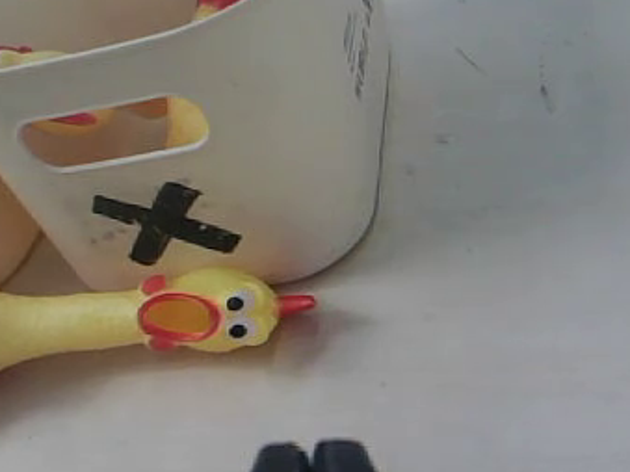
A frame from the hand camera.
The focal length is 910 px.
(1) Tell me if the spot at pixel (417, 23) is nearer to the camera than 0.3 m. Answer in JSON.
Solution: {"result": false}
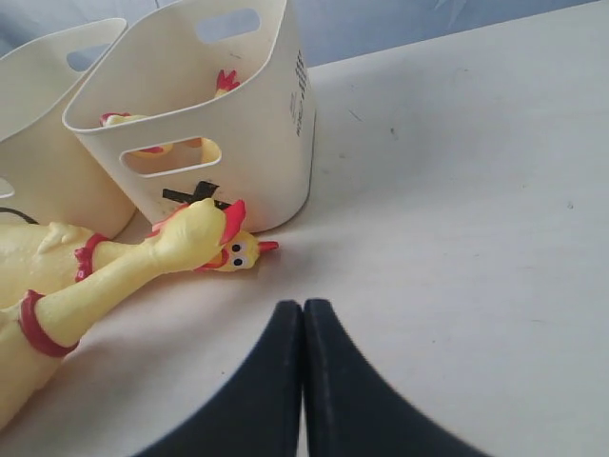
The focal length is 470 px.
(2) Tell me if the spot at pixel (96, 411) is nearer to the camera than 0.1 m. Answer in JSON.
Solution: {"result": false}
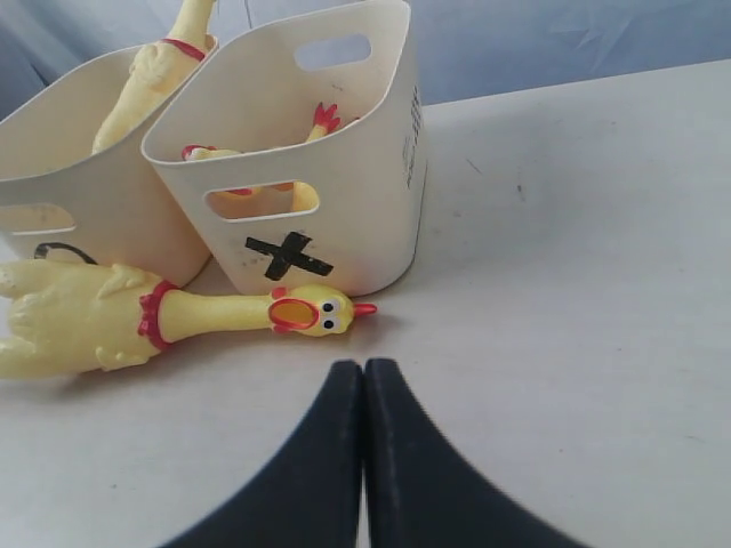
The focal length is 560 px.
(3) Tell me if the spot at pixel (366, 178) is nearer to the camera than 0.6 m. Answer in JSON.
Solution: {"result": true}
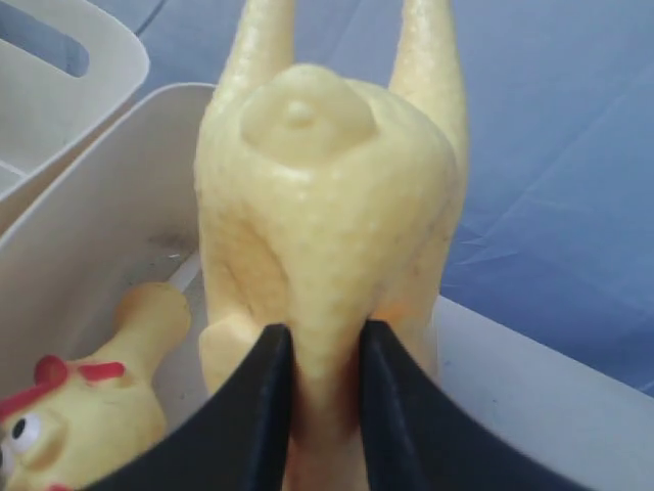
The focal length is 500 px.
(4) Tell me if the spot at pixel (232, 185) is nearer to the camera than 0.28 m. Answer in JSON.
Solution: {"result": true}
